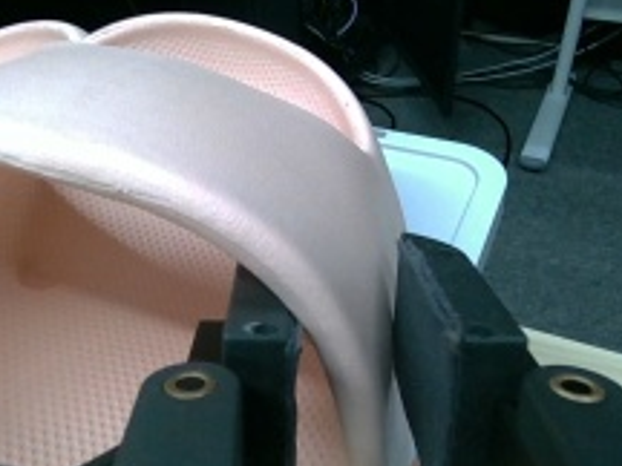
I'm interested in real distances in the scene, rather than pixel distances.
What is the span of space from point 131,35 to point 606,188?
1.578 metres

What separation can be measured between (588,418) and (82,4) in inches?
58.50

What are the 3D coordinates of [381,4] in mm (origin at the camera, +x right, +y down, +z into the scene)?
(213, -698, 1923)

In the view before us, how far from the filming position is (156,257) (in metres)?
0.181

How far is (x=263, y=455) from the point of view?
0.249 ft

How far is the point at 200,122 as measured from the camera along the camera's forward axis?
0.292ft

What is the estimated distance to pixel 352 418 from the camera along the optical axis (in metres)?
0.084

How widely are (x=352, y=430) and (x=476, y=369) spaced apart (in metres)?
0.021

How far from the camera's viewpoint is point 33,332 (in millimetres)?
170

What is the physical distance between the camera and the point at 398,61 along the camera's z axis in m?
2.057

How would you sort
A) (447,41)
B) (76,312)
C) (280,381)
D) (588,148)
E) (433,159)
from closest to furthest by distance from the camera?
(280,381), (76,312), (433,159), (447,41), (588,148)

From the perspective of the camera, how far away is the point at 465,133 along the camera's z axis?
177.0cm

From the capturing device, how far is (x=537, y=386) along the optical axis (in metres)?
0.068

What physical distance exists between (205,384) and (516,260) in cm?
140.9

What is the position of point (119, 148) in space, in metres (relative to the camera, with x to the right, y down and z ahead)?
(-0.024, -0.011, 0.077)

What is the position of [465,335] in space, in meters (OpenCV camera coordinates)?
(0.018, 0.012, 0.073)

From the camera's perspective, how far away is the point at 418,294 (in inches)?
3.39

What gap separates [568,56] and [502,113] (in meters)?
0.227

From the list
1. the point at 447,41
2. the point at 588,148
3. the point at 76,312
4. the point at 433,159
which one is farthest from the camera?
the point at 588,148

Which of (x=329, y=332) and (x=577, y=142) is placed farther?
(x=577, y=142)

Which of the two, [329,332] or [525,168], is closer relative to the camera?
[329,332]

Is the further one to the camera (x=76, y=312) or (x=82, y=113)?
(x=76, y=312)

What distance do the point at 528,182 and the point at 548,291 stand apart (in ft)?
1.204
